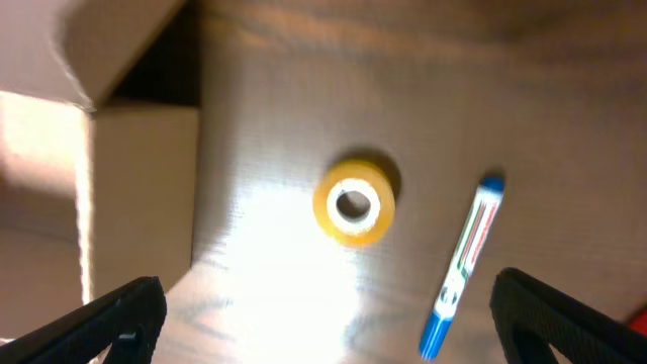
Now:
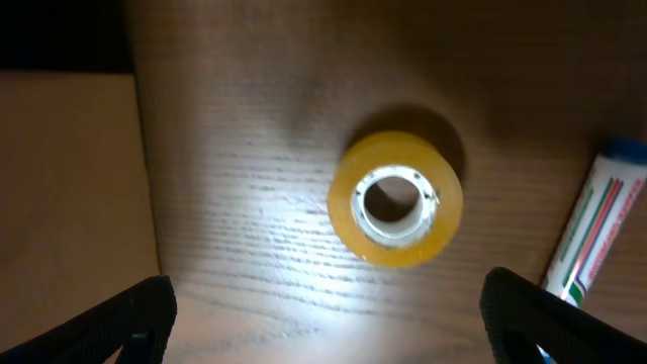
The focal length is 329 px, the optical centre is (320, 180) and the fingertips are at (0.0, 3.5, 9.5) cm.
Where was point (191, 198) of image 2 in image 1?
[223, 192]
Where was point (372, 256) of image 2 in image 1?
[337, 238]
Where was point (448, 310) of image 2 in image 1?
[387, 284]
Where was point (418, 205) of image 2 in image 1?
[368, 210]
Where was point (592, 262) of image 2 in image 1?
[471, 256]
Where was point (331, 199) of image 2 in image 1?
[314, 198]
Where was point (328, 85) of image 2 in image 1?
[321, 129]
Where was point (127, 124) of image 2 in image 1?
[190, 140]
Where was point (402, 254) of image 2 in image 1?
[356, 239]
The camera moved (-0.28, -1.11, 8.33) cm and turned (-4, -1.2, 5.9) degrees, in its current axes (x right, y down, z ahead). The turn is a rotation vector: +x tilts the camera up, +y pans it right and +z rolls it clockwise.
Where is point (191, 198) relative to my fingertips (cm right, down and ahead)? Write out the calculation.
Same point in image 1: (223, 192)
Lens distortion: small
Without the rotation = (223, 192) rotated by (4, 1.2, -5.9) degrees = (231, 179)
Parallax in x = 231 - 191 = 40 px
Pixels from centre = 231 - 320 = -89 px
Depth = (focal length * move right - pixels from centre * move ahead) / parallax = (329 * (-0.28) - (-89) * 8.33) / 40 = (-92.12 - (-741.37)) / 40 = 649.25 / 40 = 16.2 cm
Right of the camera = (x - centre x) * depth / focal length = (191 - 320) * 16.2 / 329 = -6.4 cm
Down from the camera = (y - centre y) * depth / focal length = (198 - 180) * 16.2 / 329 = 0.9 cm
Offset = (right, down, depth) - fingertips = (-6.4, 0.9, 16.2) - (0.0, 3.5, 9.5) = (-6.4, -2.6, 6.7) cm
If I closed now, would that point be between the fingertips? no
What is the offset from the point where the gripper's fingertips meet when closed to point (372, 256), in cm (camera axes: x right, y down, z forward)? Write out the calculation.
Same point in image 1: (337, 238)
Lens distortion: small
Without the rotation = (337, 238) rotated by (4, 1.2, -5.9) degrees = (348, 212)
Parallax in y = 212 - 256 = -44 px
Pixels from centre = 212 - 180 = 32 px
Depth = (focal length * move down - pixels from centre * move ahead) / parallax = (329 * (-1.11) - 32 * 8.33) / (-44) = (-365.19 - 266.56) / (-44) = -631.75 / (-44) = 14.4 cm
Right of the camera = (x - centre x) * depth / focal length = (372 - 320) * 14.4 / 329 = 2.3 cm
Down from the camera = (y - centre y) * depth / focal length = (256 - 180) * 14.4 / 329 = 3.3 cm
Offset = (right, down, depth) - fingertips = (2.3, 3.3, 14.4) - (0.0, 3.5, 9.5) = (2.3, -0.2, 4.9) cm
If I closed now, would that point be between the fingertips? no
